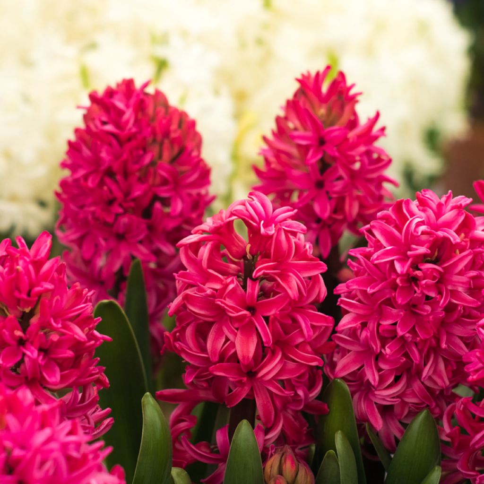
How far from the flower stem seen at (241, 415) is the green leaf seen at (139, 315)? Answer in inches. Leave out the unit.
4.2
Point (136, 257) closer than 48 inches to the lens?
Yes
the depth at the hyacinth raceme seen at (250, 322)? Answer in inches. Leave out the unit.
18.6
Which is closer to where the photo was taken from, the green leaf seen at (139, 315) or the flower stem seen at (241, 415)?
flower stem
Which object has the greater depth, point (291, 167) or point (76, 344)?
point (291, 167)
